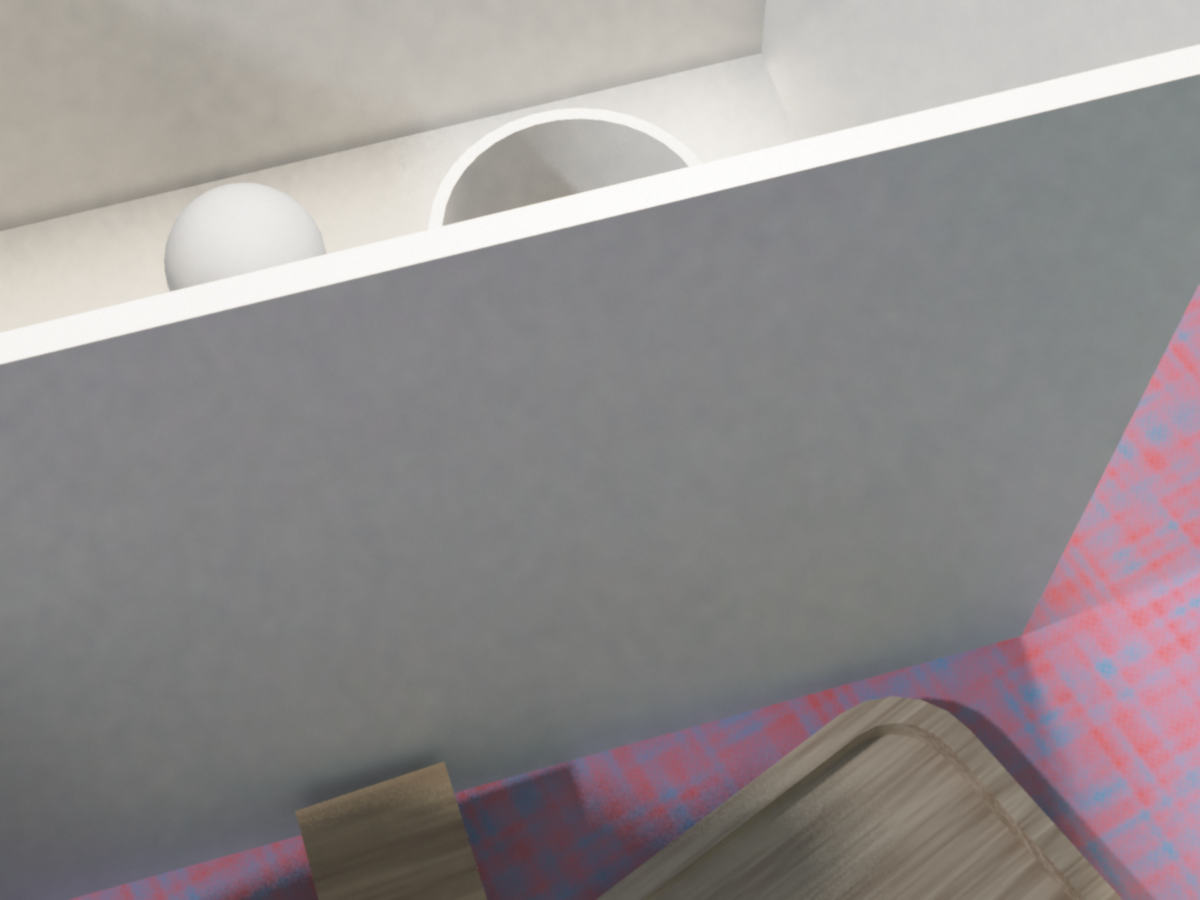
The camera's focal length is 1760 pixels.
(1) Looking at this photo, what's the depth of pixel [415, 0]? Round it.
Solution: 47cm
(2) Looking at this photo, what's the depth of pixel [810, 676]? Round it.
Solution: 42cm
(3) Looking at this photo, what's the depth of pixel [935, 709]? Round it.
Solution: 42cm
(4) Looking at this photo, what's the depth of pixel [443, 443]? Round it.
Solution: 28cm
(5) Looking at this photo, what's the depth of pixel [164, 489]? Round it.
Solution: 26cm
(6) Looking at this photo, what's the depth of pixel [958, 579]? Round it.
Solution: 39cm
